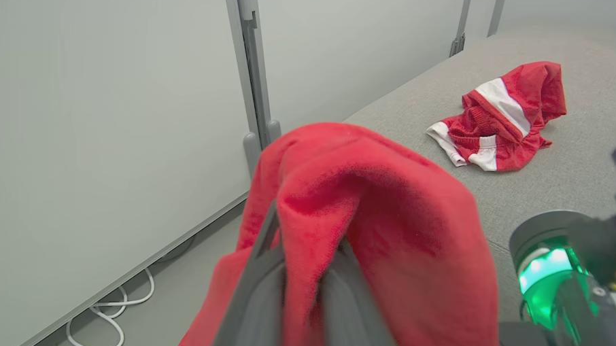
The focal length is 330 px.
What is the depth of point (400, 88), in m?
0.708
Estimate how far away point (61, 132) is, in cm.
50.6
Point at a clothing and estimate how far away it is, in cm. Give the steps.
Pixel: (489, 136)
Edges: (454, 162), (561, 76)
Size in the image = √((561 - 454)² + (162 - 76)²) = 137 px
Physical size ≈ 19.1 cm
Depth = focal length × physical size / size in the image = 330 × 19.1 / 137 = 46.0 cm
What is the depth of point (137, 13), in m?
0.521
